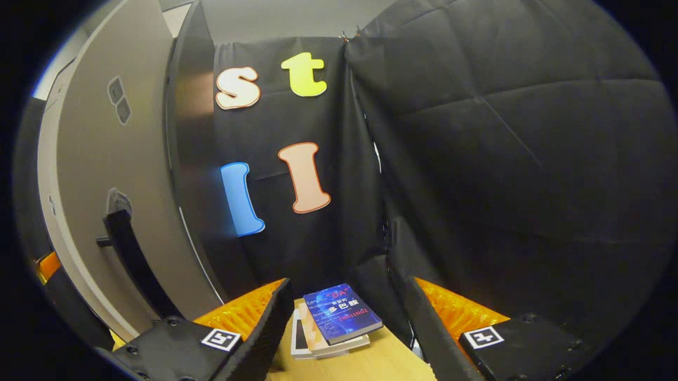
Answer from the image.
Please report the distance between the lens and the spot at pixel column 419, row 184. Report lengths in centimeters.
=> 74.5 cm.
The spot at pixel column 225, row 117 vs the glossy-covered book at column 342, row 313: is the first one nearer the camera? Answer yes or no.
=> No.
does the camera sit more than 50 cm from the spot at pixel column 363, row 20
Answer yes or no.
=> Yes.
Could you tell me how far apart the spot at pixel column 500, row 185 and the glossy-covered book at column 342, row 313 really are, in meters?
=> 0.581 m.
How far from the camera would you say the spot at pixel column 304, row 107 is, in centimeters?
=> 92.0 cm.
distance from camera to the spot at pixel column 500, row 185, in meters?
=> 0.447 m.
